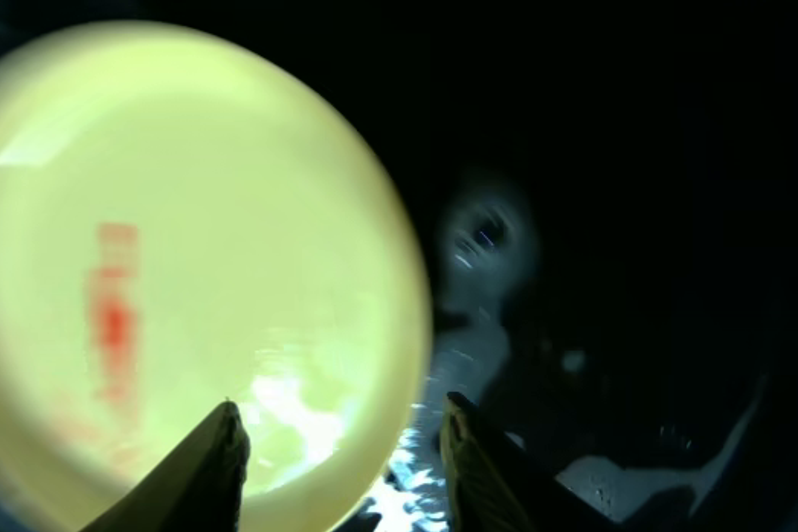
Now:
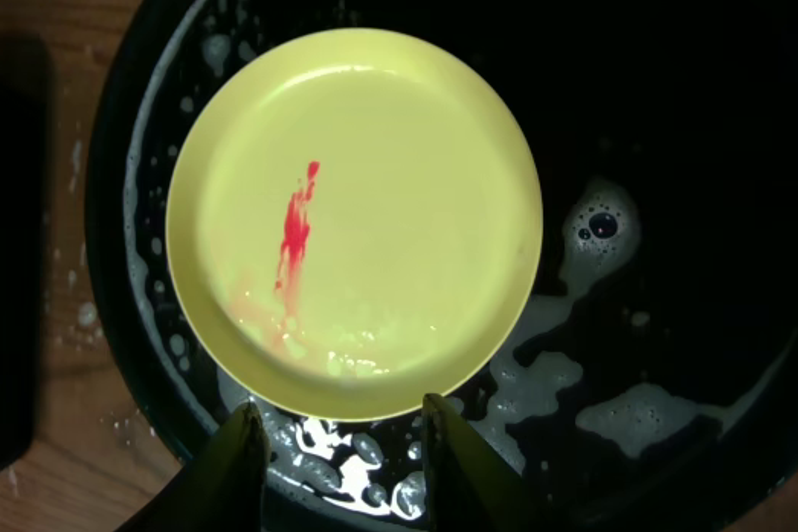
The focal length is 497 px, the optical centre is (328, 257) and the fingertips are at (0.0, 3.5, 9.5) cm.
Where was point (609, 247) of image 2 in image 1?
[501, 259]
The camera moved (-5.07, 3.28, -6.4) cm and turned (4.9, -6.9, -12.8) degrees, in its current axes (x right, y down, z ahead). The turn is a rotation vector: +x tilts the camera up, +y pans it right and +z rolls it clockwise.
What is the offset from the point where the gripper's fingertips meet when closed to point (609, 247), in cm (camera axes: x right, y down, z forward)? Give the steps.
In image 1: (501, 259)
Lens distortion: small
Corrected for the turn = (501, 259) rotated by (-4.9, 6.9, 12.8) degrees = (563, 350)
Parallax in y = 350 - 247 = 103 px
Pixels from centre = 350 - 257 = 93 px
Depth = (focal length * move down - pixels from centre * move ahead) / parallax = (497 * 3.28 - 93 * (-6.4)) / 103 = (1630.16 - (-595.2)) / 103 = 2225.36 / 103 = 21.6 cm
Right of the camera ≈ 12.4 cm
Down from the camera ≈ -0.4 cm
Offset = (right, down, depth) - fingertips = (12.4, -0.4, 21.6) - (0.0, 3.5, 9.5) = (12.4, -3.9, 12.1) cm
Would the fingertips close on that exact spot? no
